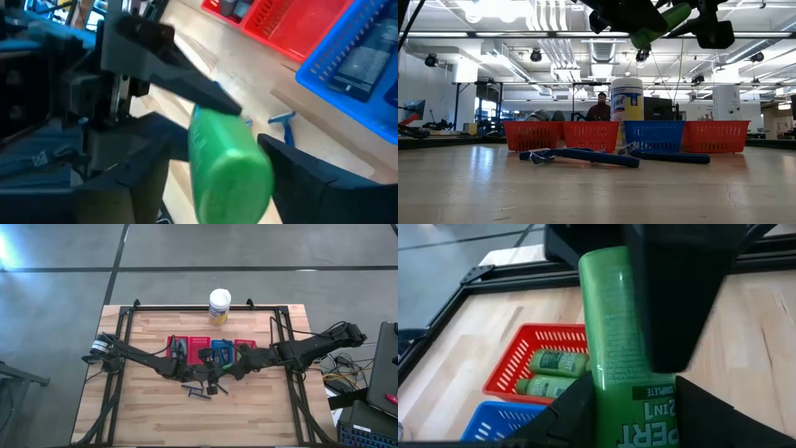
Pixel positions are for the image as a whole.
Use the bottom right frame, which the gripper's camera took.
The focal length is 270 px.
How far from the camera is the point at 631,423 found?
83mm

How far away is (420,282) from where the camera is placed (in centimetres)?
245.6

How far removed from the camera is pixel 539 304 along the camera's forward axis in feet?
1.682

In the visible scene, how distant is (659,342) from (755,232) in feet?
1.197

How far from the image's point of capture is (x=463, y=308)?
0.561 meters

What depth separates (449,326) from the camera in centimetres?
52.7

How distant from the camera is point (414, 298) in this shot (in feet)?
7.467

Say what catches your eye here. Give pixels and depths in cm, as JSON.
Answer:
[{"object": "bottle", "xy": [625, 353], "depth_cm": 8.7}]

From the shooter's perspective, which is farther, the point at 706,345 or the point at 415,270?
the point at 415,270

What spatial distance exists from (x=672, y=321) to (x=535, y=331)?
0.320 meters

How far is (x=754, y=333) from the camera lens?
0.330 m

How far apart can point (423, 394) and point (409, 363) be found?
80mm

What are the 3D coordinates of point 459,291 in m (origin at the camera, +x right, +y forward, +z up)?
(-0.285, 0.568, 0.093)

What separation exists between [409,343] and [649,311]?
1.791ft

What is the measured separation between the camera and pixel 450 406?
1.263ft

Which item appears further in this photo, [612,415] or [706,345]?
[706,345]

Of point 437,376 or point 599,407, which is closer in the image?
point 599,407

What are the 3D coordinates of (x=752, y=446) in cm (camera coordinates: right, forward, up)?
(3.2, 5.4, -2.3)
